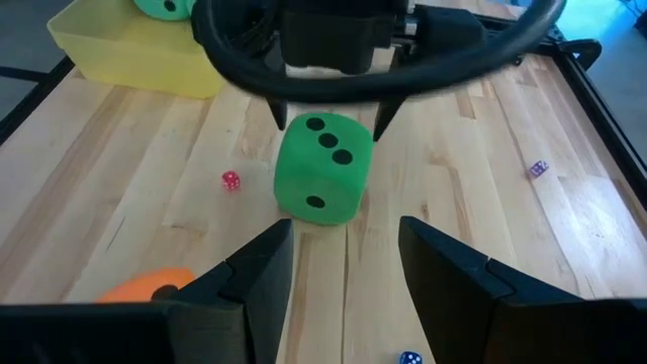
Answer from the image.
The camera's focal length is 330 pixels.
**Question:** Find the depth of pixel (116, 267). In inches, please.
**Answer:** 11

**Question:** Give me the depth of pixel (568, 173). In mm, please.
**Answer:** 409

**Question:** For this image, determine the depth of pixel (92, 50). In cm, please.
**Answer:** 36

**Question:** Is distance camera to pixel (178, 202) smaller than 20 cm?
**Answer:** no

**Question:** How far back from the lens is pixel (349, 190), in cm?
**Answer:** 27

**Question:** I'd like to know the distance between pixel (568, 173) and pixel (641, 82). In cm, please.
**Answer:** 256

